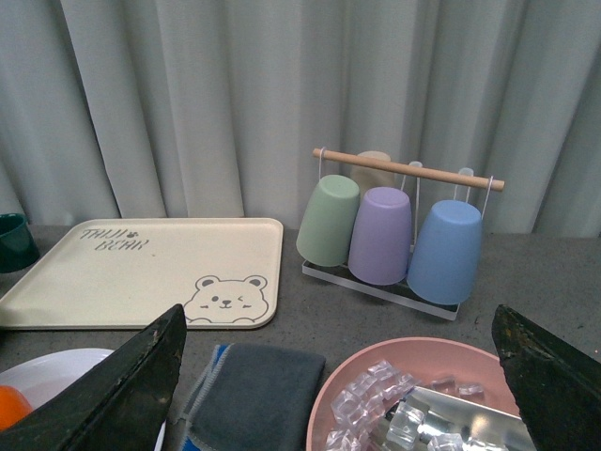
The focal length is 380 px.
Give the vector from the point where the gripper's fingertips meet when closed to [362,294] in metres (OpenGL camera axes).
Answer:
(0.079, -0.070, -0.435)

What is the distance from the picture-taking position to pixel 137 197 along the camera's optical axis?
2.187ft

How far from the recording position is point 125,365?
7.5 centimetres

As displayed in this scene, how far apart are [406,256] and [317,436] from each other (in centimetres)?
24.7

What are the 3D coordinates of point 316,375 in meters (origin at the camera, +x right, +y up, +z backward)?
(0.017, -0.152, -0.390)

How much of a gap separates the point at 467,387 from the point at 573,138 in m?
0.502

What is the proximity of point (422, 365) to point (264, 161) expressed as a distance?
42.3 cm

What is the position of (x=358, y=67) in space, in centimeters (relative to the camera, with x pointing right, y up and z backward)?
(8.9, 25.2, -57.5)

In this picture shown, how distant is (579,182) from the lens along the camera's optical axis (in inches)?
24.84

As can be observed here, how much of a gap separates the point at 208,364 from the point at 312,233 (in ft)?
0.662

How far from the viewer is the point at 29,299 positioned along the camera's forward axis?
53.1cm

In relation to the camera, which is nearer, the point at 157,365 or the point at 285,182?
the point at 157,365

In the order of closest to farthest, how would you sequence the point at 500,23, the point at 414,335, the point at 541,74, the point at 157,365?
1. the point at 157,365
2. the point at 414,335
3. the point at 500,23
4. the point at 541,74

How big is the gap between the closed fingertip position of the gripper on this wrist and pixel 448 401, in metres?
0.242

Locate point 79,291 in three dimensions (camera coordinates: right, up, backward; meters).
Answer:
(-0.325, -0.090, -0.544)

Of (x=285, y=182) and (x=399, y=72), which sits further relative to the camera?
(x=285, y=182)

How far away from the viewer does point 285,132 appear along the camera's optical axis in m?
0.600

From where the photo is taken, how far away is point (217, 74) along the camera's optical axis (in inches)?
21.83

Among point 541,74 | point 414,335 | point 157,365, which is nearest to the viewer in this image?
point 157,365

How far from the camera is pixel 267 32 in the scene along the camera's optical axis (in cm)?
52.8

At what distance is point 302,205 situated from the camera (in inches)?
26.22

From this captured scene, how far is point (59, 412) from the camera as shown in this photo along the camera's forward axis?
0.064m

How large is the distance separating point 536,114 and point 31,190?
889mm

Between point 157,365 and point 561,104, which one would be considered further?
point 561,104

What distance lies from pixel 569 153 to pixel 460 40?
0.270 meters

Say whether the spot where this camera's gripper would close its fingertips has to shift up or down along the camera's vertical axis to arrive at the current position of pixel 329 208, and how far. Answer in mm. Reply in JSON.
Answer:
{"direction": "up", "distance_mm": 49}

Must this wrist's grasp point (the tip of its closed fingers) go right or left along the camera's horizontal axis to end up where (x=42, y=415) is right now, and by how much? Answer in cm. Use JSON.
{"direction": "left", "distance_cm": 5.2}
